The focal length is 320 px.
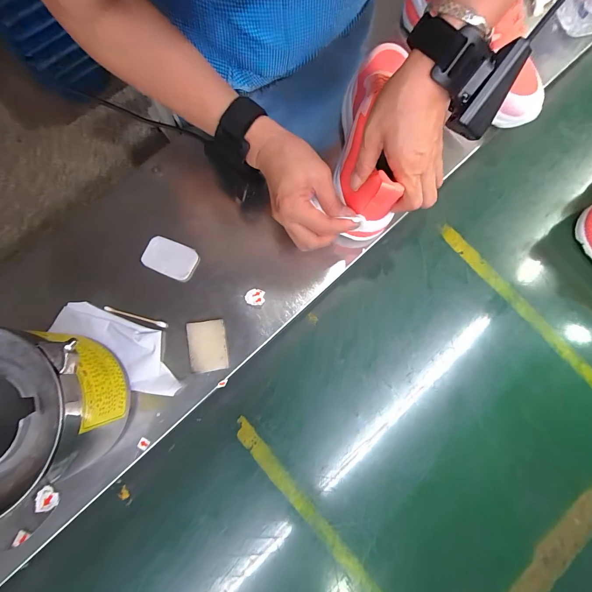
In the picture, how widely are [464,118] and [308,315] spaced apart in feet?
0.813

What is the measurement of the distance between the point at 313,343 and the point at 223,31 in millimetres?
372

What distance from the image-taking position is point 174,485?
1.172ft

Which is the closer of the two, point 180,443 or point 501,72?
point 501,72

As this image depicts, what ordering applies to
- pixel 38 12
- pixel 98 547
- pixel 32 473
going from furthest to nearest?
1. pixel 38 12
2. pixel 98 547
3. pixel 32 473

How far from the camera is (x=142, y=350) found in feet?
1.143

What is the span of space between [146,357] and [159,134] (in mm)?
1155

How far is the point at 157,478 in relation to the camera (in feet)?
1.165

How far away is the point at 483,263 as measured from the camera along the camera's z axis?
415mm

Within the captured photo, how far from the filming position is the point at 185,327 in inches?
14.21

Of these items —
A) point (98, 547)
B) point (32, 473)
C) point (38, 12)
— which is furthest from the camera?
point (38, 12)

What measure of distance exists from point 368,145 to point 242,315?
0.214 m

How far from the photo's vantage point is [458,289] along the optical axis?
0.409 metres

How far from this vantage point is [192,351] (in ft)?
1.140

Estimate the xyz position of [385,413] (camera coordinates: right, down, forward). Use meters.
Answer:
(0.103, 0.135, 0.372)

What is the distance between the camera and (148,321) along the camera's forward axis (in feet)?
1.169

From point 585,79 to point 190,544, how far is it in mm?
800

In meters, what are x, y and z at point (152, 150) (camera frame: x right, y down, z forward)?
(-0.535, -0.540, 1.201)

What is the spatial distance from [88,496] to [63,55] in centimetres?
131.4

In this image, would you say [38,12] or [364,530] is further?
[38,12]

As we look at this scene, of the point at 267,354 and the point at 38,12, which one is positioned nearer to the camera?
the point at 267,354

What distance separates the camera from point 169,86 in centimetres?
29.7

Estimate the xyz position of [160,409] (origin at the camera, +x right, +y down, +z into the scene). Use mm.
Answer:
(-144, 120, 341)
